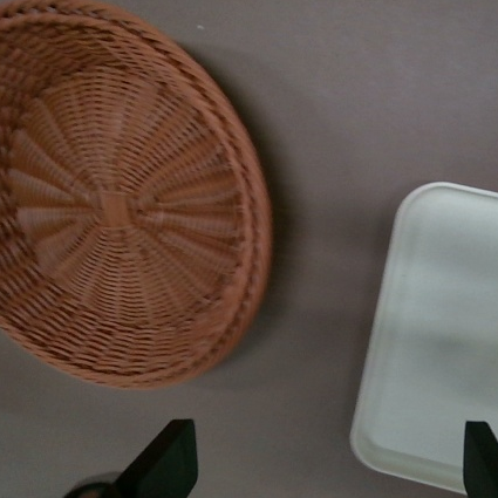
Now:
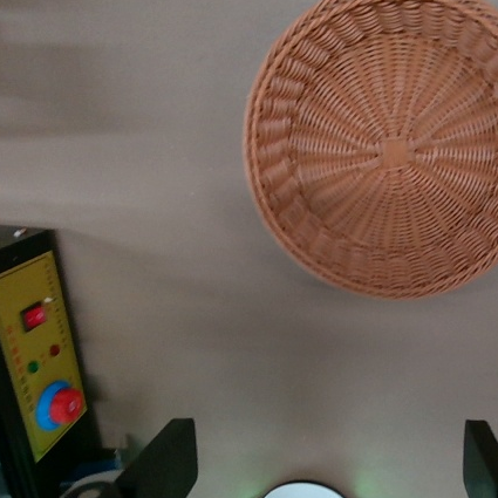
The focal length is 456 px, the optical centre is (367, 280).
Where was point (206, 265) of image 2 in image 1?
out of view
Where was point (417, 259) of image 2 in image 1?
[143, 340]
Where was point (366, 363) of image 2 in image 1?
[106, 447]
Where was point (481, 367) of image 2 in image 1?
[235, 482]
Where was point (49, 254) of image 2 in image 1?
out of view
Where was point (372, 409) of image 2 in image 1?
out of view
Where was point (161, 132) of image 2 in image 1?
out of view
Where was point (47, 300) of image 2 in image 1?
out of view
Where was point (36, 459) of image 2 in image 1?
out of view
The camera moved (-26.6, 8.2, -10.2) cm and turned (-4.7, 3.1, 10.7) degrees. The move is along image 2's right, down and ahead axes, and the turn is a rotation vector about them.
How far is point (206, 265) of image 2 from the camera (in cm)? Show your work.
In image 1: out of view, so can't triangulate
Depth by eye ≈ 54.0 cm
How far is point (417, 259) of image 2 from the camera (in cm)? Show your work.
In image 1: (143, 340)
Lens distortion: small
Without the rotation = (143, 340) rotated by (4.7, -3.1, -10.7) degrees = (126, 347)
Parallax in x = 126 - 417 = -291 px
Pixels from centre = 126 - 367 = -241 px
Depth = (focal length · move right - pixels from centre · move ahead) / parallax = (456 · (-26.6) - (-241) · (-10.2)) / (-291) = (-12129.6 - 2458.2) / (-291) = -14587.8 / (-291) = 50.1 cm
